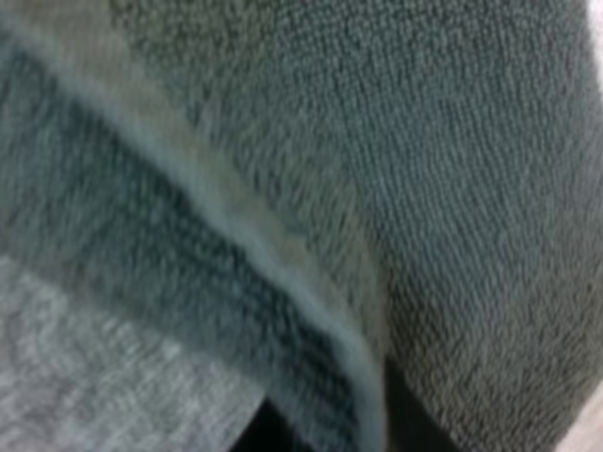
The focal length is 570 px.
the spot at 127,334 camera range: 10.4 cm
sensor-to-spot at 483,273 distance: 10.8 cm
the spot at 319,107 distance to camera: 10.1 cm
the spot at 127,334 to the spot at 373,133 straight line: 5.7 cm
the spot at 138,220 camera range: 9.9 cm
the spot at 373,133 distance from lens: 10.2 cm
